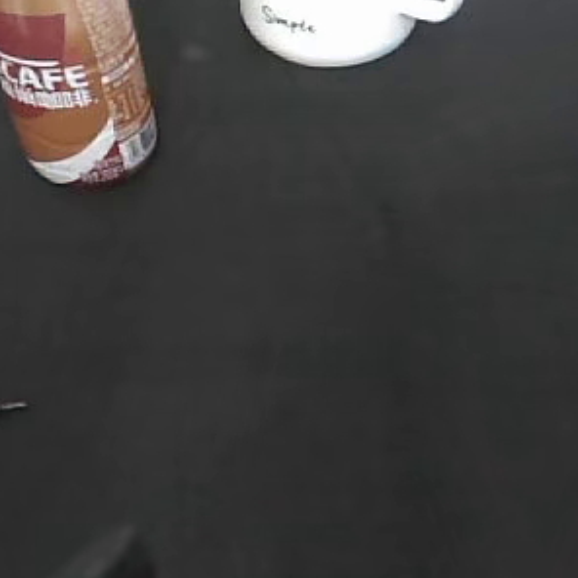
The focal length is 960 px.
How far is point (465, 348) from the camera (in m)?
0.35
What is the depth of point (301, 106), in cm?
42.7
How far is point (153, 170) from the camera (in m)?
0.40
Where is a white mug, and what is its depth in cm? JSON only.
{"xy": [329, 14], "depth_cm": 42.9}
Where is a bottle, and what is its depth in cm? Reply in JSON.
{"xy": [55, 18], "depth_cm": 33.5}
